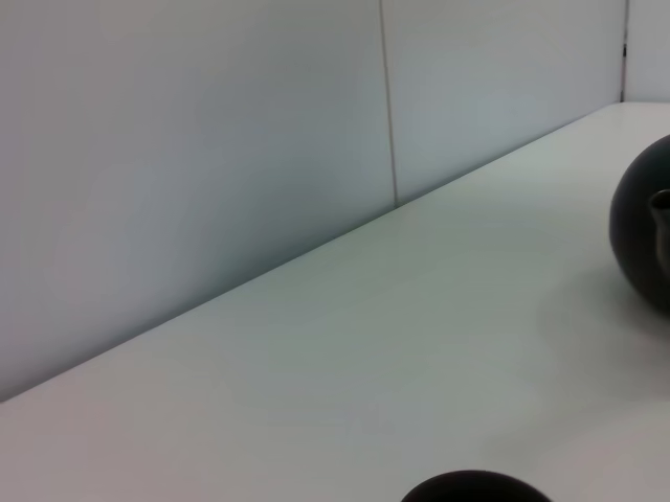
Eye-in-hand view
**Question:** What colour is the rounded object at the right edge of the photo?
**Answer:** Dark grey or black

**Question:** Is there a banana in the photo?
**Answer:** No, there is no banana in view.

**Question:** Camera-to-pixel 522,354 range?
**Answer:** I'd estimate 31.8cm.

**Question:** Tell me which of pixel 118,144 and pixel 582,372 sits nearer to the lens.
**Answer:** Pixel 582,372 is the nearer one.

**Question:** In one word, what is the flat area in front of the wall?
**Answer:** Tabletop

